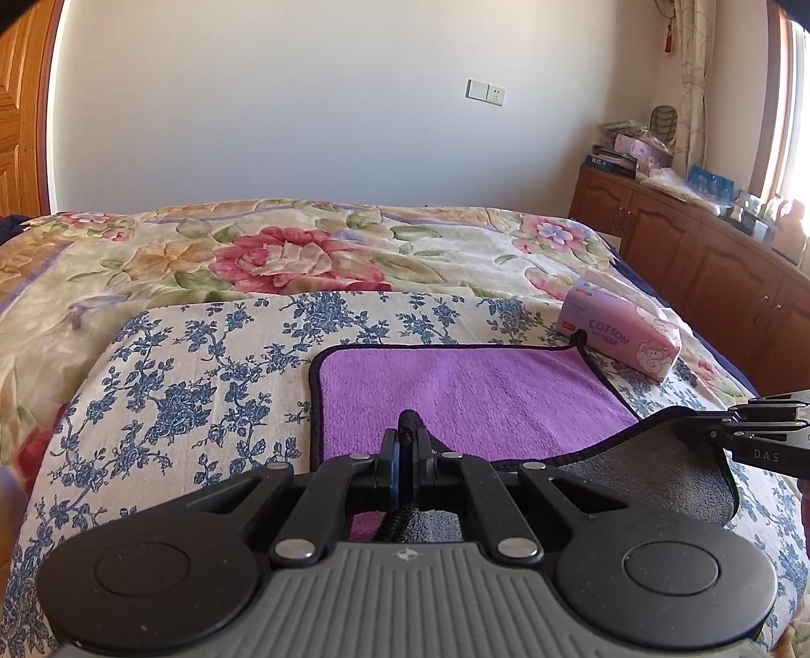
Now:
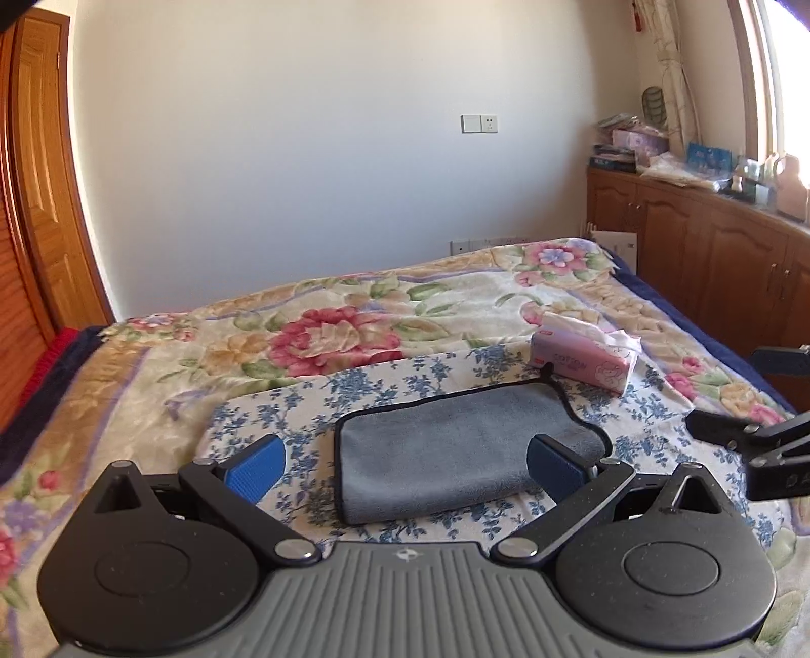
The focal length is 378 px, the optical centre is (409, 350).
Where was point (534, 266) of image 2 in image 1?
[533, 236]
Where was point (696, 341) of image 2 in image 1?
[705, 348]
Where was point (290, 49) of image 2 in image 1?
out of view
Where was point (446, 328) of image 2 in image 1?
[440, 273]
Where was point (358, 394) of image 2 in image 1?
[332, 324]
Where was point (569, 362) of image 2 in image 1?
[608, 332]
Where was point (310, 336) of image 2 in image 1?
[269, 253]
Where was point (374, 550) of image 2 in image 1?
on the gripper
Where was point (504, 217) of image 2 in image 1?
[487, 193]
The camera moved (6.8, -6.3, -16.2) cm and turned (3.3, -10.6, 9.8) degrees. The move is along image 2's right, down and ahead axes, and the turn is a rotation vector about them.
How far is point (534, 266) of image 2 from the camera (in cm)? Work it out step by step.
Same point in image 1: (533, 236)
Lens distortion: too large to triangulate
Estimated depth ≈ 96.7 cm
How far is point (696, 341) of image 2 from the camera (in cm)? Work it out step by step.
Same point in image 1: (705, 348)
Lens distortion: too large to triangulate
Estimated depth ≈ 61.6 cm
